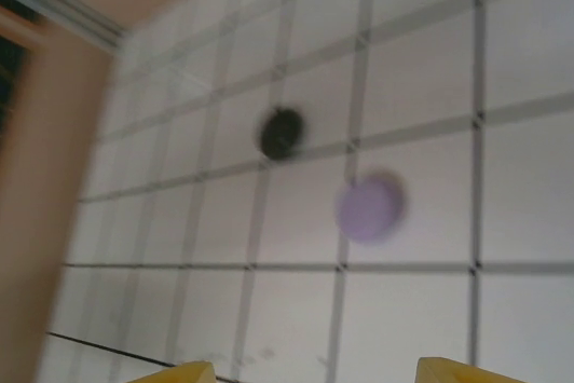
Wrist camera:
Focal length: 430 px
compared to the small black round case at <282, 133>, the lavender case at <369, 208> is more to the right in this shot.
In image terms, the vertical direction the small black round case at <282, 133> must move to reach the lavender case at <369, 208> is down.
